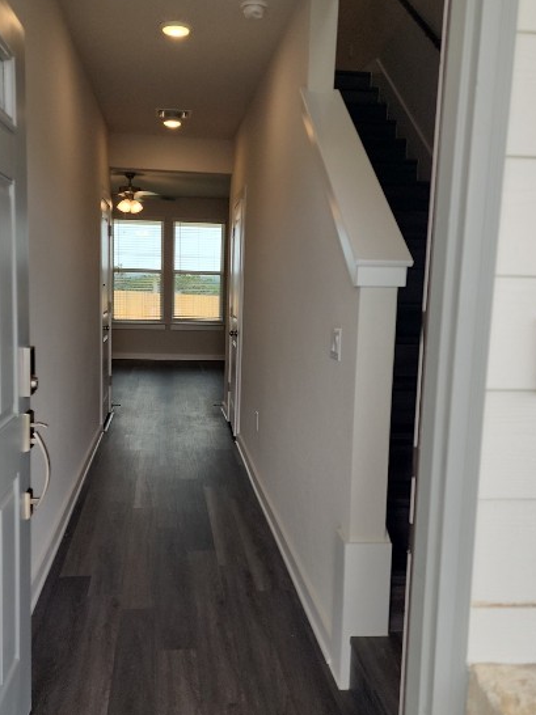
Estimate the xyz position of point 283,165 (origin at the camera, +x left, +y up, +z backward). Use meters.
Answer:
(-0.08, 1.03, -3.50)

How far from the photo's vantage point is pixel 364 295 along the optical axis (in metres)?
2.09

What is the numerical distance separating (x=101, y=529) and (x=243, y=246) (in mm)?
2570

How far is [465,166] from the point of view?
3.31 ft

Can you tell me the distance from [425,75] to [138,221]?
7.07 m

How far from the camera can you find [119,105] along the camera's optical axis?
5.08 m

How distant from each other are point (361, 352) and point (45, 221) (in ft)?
5.27

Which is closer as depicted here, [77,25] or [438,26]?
[77,25]

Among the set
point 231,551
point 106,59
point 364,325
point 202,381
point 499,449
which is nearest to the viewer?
point 499,449

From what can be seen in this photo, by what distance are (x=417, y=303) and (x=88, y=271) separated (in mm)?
2349

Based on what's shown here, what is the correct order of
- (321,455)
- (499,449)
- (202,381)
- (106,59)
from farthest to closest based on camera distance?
1. (202,381)
2. (106,59)
3. (321,455)
4. (499,449)

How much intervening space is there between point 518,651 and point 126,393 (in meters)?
7.07

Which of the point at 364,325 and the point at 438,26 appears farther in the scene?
the point at 438,26

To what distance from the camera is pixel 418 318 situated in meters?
3.18

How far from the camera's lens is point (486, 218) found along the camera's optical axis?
3.30 ft

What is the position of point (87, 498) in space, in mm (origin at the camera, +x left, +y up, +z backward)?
(1120, -873, -3939)

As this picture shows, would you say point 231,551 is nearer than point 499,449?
No

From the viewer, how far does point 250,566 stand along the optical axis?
3.13 meters

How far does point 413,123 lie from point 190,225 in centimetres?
666

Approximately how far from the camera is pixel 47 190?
9.55 feet

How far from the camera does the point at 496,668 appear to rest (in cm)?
109

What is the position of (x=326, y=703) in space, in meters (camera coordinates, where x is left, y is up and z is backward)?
(-0.19, -1.14, -2.11)

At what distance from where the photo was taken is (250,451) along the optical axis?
4.64 metres
